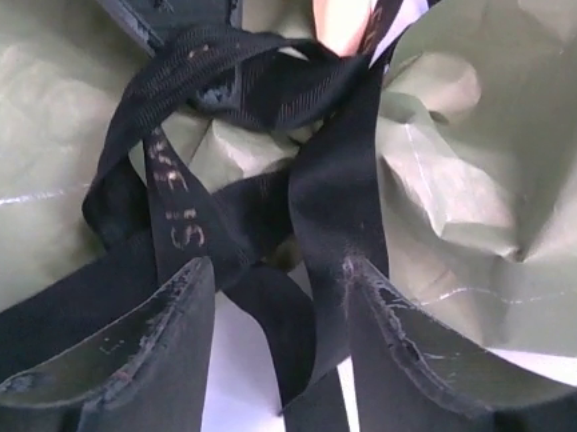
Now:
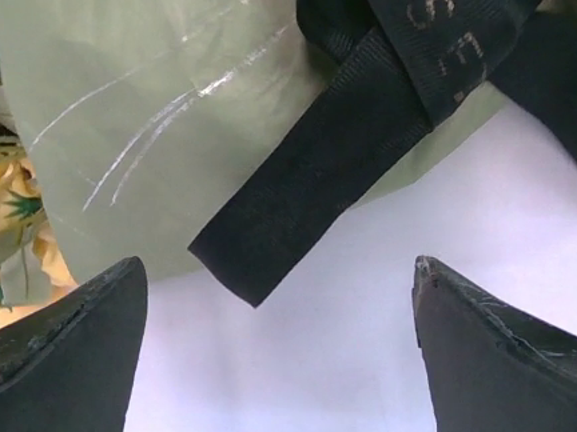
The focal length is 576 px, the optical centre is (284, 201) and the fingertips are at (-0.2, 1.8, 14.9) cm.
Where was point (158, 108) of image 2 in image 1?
out of view
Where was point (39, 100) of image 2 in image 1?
out of view
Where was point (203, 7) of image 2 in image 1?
[29, 139]
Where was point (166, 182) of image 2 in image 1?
out of view
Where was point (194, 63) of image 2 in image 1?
out of view
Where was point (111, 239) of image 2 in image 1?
out of view
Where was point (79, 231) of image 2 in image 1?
out of view
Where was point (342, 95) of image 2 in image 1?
[103, 264]
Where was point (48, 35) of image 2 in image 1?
out of view
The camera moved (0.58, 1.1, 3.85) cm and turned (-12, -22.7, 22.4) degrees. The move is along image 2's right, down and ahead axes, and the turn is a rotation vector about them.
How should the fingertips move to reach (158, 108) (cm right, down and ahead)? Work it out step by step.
Match in image 1: out of view, so can't triangulate
Depth ≈ 16.3 cm
Right of the camera = (x − centre x) × depth / focal length = (158 − 284) × 16.3 / 576 = -3.6 cm
Down from the camera = (y − centre y) × depth / focal length = (108 − 201) × 16.3 / 576 = -2.6 cm
Offset = (right, down, depth) − fingertips = (-3.6, -2.6, 16.3) − (-0.2, 1.8, 14.9) = (-3.4, -4.4, 1.4) cm
Would closing now pinch that exact spot? no
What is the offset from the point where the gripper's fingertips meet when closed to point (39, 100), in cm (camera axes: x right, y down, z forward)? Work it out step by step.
Match in image 1: out of view, so can't triangulate
Depth ≈ 16.7 cm
Right of the camera = (x − centre x) × depth / focal length = (39 − 284) × 16.7 / 576 = -7.1 cm
Down from the camera = (y − centre y) × depth / focal length = (100 − 201) × 16.7 / 576 = -2.9 cm
Offset = (right, down, depth) − fingertips = (-7.1, -2.9, 16.7) − (-0.2, 1.8, 14.9) = (-6.9, -4.7, 1.8) cm
Would closing now pinch that exact spot? no
